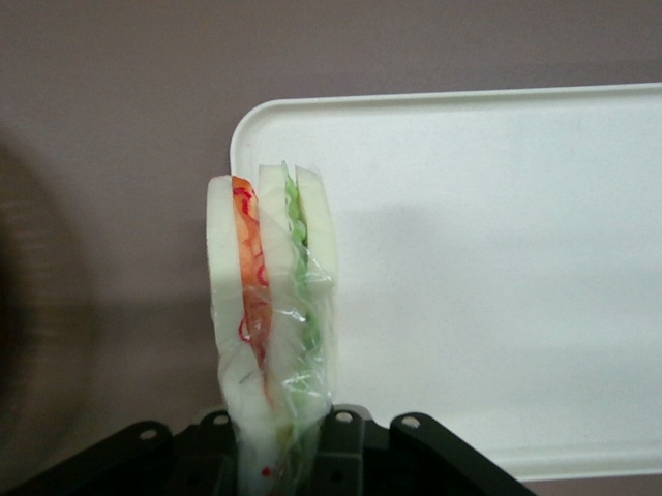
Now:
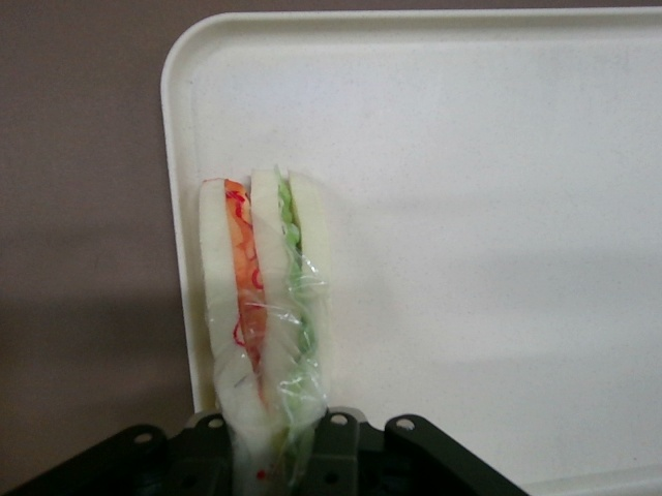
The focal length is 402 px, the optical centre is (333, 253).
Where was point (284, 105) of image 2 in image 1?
[314, 160]
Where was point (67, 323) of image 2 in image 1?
[162, 309]
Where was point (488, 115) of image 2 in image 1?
[466, 165]
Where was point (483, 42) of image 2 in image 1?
[463, 112]
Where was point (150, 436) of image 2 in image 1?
on the gripper
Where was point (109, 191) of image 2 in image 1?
[192, 219]
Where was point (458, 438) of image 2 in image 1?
[439, 410]
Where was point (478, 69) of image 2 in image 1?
[459, 132]
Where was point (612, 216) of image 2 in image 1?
[568, 243]
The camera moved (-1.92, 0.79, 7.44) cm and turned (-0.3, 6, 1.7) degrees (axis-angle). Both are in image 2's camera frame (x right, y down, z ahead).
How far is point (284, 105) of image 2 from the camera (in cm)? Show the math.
Match in image 1: (314, 160)
Lens distortion: small
Without the rotation = (314, 160) rotated by (0.3, -6, -1.7) degrees = (269, 158)
Disparity in y = 158 - 105 = 53 px
Pixels from centre = 158 - 253 = -95 px
Depth = (focal length * move down - pixels from centre * move ahead) / disparity = (402 * 0.79 - (-95) * 7.44) / 53 = (317.58 - (-706.8)) / 53 = 1024.38 / 53 = 19.3 cm
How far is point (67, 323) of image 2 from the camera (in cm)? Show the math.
Match in image 1: (162, 309)
Lens distortion: small
Without the rotation = (162, 309) rotated by (0.3, -6, -1.7) degrees = (112, 316)
Disparity in x = 112 - 67 = 45 px
Pixels from centre = 112 - 333 = -221 px
Depth = (focal length * move right - pixels from centre * move ahead) / disparity = (402 * (-1.92) - (-221) * 7.44) / 45 = (-771.84 - (-1644.24)) / 45 = 872.4 / 45 = 19.4 cm
